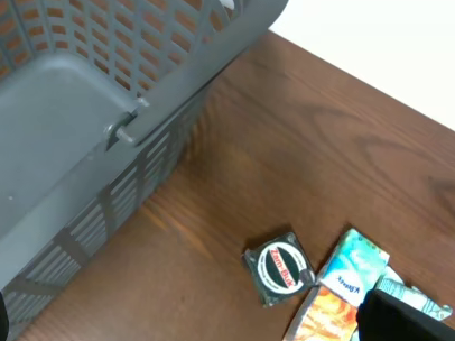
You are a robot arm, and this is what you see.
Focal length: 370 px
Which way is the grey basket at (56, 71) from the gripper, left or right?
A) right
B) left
B
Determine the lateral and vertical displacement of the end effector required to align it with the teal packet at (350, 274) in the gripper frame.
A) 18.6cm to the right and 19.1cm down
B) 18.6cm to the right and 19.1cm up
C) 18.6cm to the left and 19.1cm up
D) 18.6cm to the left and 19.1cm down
A
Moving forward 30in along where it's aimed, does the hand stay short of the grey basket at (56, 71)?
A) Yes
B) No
B
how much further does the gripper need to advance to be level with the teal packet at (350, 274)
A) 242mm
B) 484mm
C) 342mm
A
